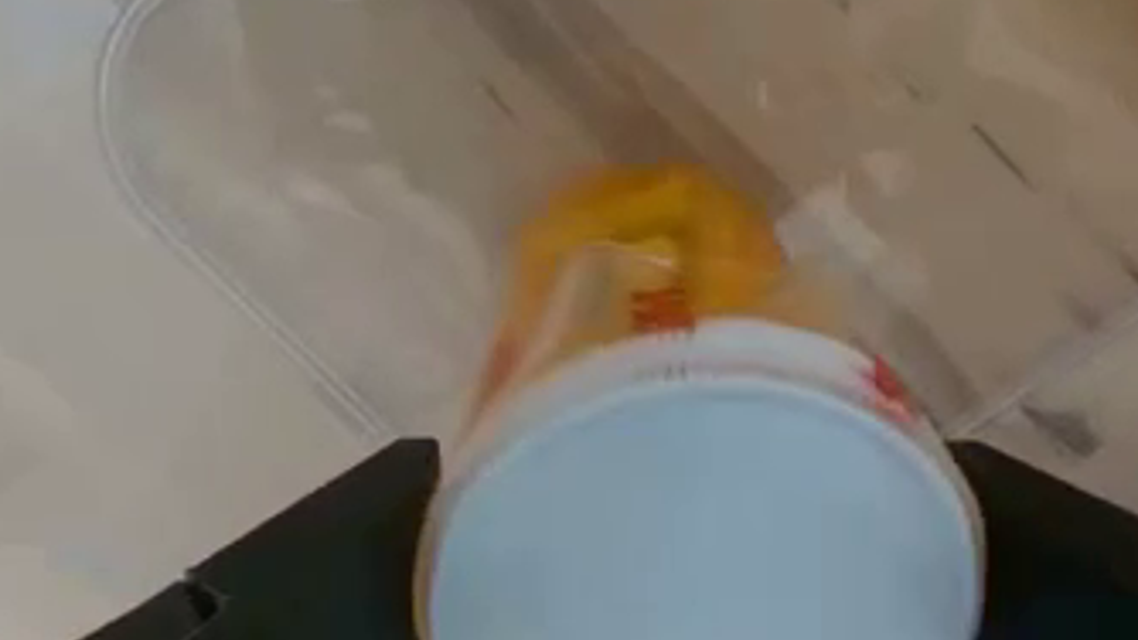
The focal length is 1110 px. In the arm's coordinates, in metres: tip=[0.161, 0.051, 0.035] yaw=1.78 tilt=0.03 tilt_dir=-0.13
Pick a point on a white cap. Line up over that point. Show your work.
White cap: at (700, 566)
Going straight down, the gripper lands at: (703, 482)
Gap right in the picture ≈ -0.003 m
Gap up in the picture ≈ 0.006 m (measured parallel to the ground, though from here the point appears below the landing spot)
Picture right, in the arm's axes = (cos(yaw), sin(yaw)) = (cos(1.78), sin(1.78)) = (-0.208, 0.978)
Picture up, in the arm's axes = (-sin(yaw), cos(yaw)) = (-0.978, -0.208)
Move = gap right × picture right + gap up × picture up = -0.003 × (-0.208, 0.978) + 0.006 × (-0.978, -0.208) = (-0.005, -0.004) m
Target = tip + move = (0.161, 0.051) + (-0.005, -0.004) = (0.156, 0.047) m
Distance to move = √((-0.005)² + (-0.004)²) = 0.006 m
Lined up already (within 0.02 m)? 0.006 < 0.02, so yes
